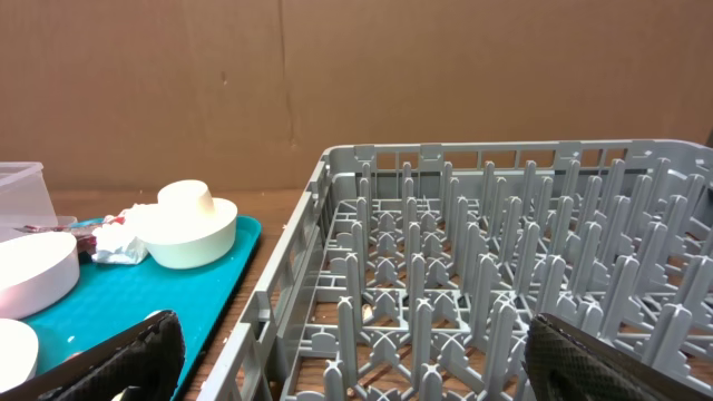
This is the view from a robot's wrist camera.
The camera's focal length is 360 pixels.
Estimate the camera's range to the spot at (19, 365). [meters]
It's 0.302m away.
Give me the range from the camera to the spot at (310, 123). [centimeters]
It's about 59.6cm away.
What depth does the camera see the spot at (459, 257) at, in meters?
It's roughly 0.383m from the lens.
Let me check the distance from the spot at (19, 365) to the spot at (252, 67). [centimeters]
Around 45.0cm.
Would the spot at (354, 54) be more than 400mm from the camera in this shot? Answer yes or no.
yes
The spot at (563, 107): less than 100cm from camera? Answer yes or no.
yes
